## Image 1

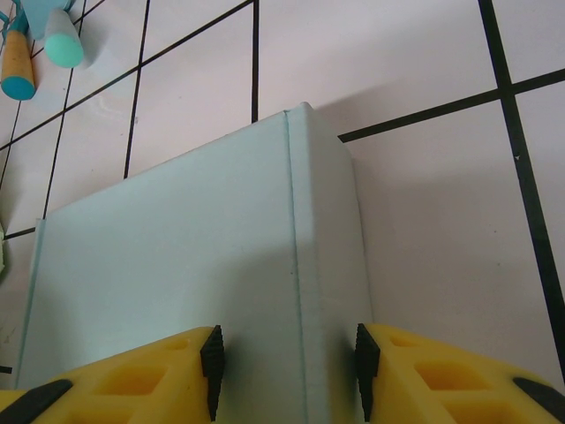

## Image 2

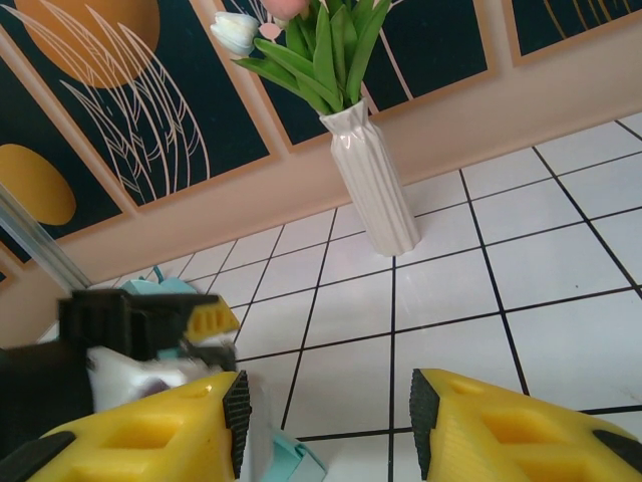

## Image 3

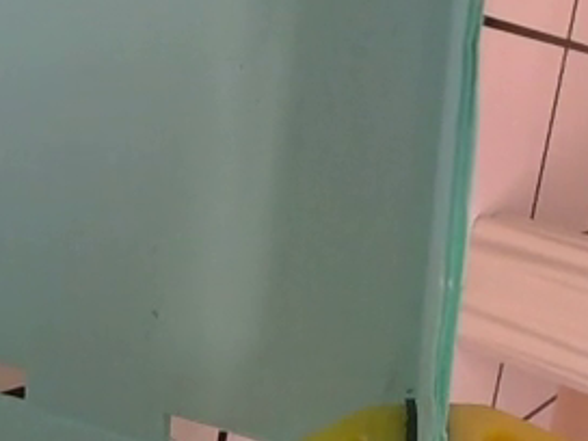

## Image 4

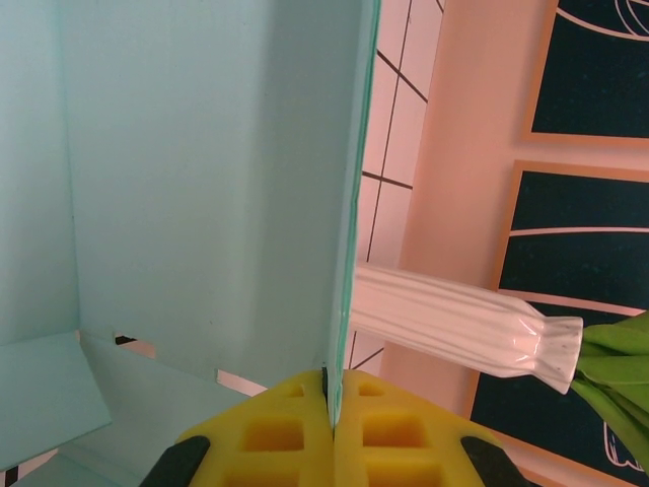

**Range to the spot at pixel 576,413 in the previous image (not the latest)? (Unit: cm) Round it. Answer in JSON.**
{"value_cm": 53}

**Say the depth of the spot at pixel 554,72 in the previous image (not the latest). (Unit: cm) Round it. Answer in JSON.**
{"value_cm": 37}

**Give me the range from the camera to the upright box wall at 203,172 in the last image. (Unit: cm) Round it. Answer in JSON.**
{"value_cm": 12}

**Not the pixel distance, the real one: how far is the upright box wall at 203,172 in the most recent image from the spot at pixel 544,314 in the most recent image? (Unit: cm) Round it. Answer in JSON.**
{"value_cm": 45}

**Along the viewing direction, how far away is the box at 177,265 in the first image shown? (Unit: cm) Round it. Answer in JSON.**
{"value_cm": 11}

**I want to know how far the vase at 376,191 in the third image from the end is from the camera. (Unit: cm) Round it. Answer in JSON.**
{"value_cm": 43}

